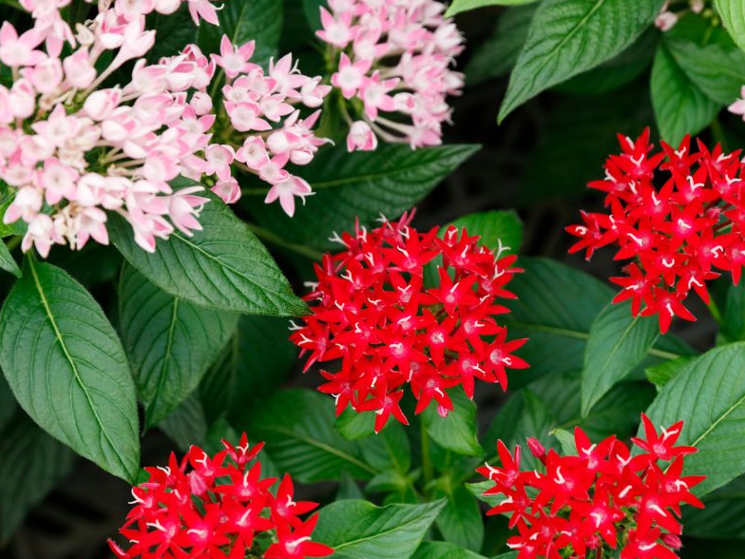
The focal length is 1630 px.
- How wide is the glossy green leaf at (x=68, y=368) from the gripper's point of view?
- about 0.038 m
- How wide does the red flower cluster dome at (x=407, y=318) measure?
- about 0.073 m
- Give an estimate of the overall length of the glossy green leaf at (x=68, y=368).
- about 0.078 m
